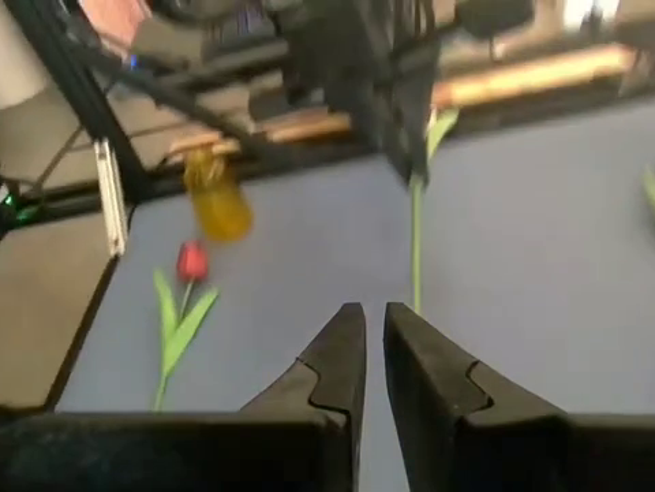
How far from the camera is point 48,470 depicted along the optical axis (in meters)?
0.035

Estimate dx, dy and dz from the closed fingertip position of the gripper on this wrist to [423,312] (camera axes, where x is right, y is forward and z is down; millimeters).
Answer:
(78, 303, 43)

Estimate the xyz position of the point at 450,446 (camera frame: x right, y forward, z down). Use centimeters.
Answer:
(1.8, 6.4, 3.0)

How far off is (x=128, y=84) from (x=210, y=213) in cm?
19.1

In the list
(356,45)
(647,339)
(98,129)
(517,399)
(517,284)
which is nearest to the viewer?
(517,399)

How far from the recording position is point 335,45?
0.235 meters

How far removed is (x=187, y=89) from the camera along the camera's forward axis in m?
0.847

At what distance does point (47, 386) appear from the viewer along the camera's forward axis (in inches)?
17.49

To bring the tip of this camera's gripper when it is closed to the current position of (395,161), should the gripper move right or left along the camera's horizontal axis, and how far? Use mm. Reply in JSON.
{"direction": "right", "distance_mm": 34}

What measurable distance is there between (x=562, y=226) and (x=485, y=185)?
105mm

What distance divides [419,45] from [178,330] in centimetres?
34.4

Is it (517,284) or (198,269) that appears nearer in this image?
(517,284)

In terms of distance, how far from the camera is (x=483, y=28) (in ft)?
0.794

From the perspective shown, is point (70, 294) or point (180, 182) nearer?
point (70, 294)

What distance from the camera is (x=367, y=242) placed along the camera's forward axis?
496mm

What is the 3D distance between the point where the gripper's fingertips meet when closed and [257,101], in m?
0.229

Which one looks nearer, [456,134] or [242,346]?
[242,346]

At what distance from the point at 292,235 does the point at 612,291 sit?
13.16 inches

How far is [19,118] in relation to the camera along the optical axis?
3.581 meters

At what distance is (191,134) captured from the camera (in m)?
0.764

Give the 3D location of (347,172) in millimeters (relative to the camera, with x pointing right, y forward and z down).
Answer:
(27, 602, -100)

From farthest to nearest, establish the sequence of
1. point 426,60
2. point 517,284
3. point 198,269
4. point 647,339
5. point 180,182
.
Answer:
1. point 180,182
2. point 198,269
3. point 517,284
4. point 647,339
5. point 426,60

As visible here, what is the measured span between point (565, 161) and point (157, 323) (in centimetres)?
50.9

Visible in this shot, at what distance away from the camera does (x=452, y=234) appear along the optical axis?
1.568 feet

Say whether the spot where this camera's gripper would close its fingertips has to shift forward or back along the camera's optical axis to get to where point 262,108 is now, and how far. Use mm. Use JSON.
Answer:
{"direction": "forward", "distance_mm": 189}

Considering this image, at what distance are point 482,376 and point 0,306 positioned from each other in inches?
26.11

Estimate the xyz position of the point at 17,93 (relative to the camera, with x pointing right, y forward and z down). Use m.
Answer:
(-2.605, 3.691, -1.276)
